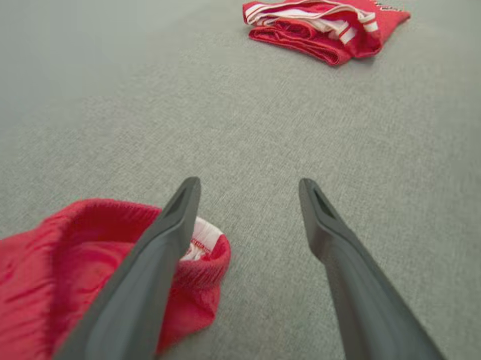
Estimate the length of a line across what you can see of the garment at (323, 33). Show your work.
Physical span ≈ 17.3 cm
Edge pixels: (249, 33), (391, 33)
Apparent span = 391 - 249 = 142 px
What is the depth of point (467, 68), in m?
0.273
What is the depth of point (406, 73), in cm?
26.0
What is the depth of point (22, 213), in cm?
17.6
